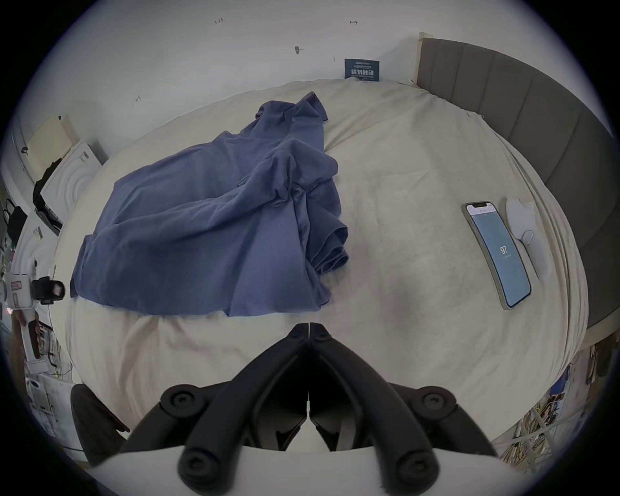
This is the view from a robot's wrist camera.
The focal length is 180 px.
the spot at x=176, y=133 minus the spot at x=271, y=321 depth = 282 mm
the spot at x=404, y=266 range from camera = 157 mm
distance from camera to the spot at x=208, y=185 = 235 mm
